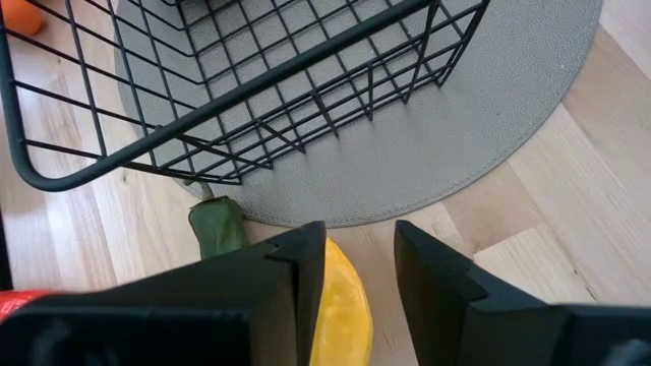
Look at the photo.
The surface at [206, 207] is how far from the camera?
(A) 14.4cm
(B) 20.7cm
B
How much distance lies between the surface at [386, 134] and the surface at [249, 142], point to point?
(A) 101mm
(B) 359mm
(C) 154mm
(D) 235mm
A
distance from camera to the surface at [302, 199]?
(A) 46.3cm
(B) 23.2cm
B
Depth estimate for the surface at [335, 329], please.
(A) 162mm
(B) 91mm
A
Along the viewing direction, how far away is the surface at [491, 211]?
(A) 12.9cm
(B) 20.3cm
B
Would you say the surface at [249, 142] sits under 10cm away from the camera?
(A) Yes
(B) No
B
